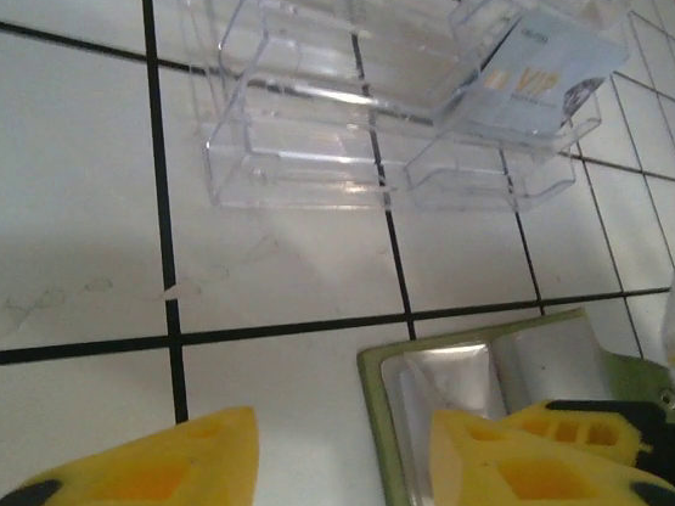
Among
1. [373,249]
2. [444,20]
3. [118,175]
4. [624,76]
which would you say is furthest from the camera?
[624,76]

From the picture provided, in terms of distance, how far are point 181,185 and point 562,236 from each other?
235 millimetres

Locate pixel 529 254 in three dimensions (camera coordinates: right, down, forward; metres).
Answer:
(0.108, 0.001, 0.271)

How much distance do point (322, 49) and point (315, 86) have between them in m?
0.02

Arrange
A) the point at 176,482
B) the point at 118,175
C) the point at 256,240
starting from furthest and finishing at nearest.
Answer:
the point at 256,240, the point at 118,175, the point at 176,482

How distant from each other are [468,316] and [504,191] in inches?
3.38

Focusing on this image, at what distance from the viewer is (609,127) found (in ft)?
1.28

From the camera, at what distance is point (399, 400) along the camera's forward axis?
0.617 ft

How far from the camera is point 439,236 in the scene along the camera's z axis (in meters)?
0.23

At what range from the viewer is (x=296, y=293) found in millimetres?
177

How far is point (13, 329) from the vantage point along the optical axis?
0.12 metres

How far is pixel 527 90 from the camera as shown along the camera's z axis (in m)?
0.22

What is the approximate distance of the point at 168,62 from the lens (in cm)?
17.4

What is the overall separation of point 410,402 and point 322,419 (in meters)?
0.04

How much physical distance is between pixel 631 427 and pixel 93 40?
21.9cm

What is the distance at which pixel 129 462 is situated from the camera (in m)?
0.07

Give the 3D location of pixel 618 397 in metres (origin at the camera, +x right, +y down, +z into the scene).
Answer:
(0.154, 0.079, 0.262)

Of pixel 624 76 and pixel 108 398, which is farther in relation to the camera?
pixel 624 76

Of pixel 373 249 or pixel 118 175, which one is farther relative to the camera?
pixel 373 249

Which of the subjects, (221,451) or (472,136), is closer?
(221,451)

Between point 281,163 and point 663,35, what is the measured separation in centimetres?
58.6

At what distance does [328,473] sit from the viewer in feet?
0.54

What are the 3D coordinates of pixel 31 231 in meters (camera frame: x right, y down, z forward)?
(-0.086, -0.006, 0.133)
